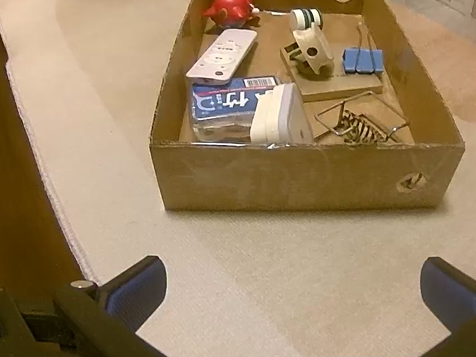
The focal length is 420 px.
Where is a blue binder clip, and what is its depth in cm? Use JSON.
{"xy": [361, 61], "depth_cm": 41.4}
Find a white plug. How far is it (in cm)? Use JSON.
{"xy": [280, 118], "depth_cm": 27.6}
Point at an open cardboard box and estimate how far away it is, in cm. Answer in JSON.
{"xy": [304, 177], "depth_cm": 27.7}
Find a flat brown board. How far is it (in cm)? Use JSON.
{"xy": [337, 85], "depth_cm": 40.2}
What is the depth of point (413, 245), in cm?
28.8
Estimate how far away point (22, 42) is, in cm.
48.1
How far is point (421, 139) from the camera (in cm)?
34.2
